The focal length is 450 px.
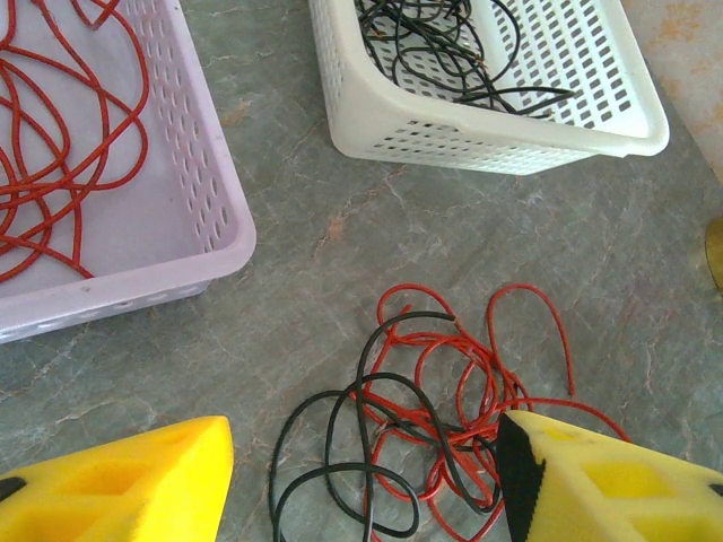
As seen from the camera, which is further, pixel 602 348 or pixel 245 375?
pixel 602 348

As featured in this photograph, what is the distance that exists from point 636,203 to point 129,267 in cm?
48.6

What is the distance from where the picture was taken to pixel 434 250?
1.084 feet

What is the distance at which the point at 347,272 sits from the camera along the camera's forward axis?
0.960 ft

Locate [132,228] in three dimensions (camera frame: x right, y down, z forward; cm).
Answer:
(-12.1, -2.4, 24.0)

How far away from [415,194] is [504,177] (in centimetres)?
10.3

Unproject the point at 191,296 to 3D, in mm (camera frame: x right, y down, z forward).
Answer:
(-91, 13, 245)

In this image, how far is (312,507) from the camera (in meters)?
0.237

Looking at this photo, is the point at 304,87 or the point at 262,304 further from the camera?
the point at 304,87

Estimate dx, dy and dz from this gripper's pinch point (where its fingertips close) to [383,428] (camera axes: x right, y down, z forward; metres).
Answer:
(0.015, 0.059, 0.172)

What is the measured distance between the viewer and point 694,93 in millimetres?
615

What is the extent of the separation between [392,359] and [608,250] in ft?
0.879

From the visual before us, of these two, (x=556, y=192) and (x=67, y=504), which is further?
(x=556, y=192)

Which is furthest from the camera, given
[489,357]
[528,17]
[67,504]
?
[528,17]

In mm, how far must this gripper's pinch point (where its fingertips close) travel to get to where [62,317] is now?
116

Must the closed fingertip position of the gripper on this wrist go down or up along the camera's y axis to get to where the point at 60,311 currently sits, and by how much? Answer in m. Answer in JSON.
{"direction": "up", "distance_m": 0.022}

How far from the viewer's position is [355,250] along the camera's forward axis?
11.84 inches

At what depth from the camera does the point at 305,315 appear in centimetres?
27.1

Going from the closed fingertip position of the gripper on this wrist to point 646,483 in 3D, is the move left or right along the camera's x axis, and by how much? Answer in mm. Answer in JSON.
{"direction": "right", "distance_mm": 42}

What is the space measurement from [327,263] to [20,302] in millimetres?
172

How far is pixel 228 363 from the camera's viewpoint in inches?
9.56

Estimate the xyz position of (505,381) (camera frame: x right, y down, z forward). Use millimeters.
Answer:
(106, 77, 314)

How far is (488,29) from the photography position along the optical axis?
1.416ft

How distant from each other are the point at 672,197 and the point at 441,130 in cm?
39.7

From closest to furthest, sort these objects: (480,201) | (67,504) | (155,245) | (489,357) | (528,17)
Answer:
(67,504)
(155,245)
(489,357)
(480,201)
(528,17)

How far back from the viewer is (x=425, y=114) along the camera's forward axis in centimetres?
22.1

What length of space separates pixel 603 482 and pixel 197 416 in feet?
0.666
